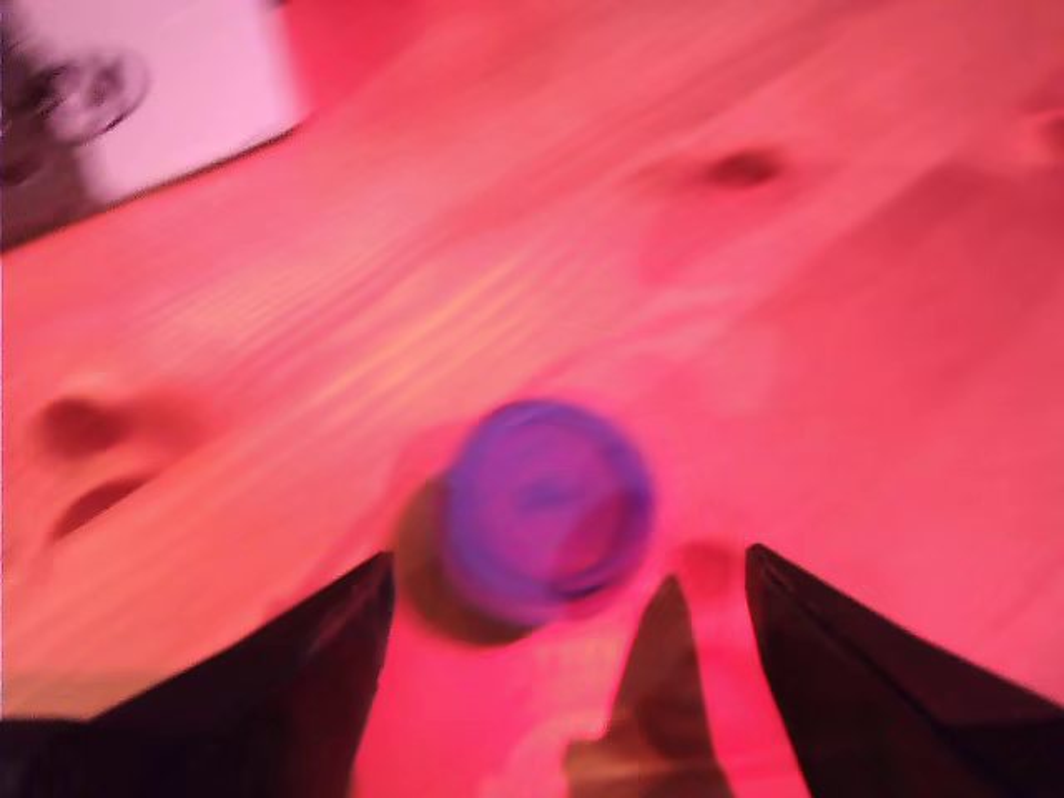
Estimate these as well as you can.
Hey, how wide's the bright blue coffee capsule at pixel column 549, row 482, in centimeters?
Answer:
3.1 centimeters
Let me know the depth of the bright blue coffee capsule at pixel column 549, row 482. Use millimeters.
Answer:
115 millimeters
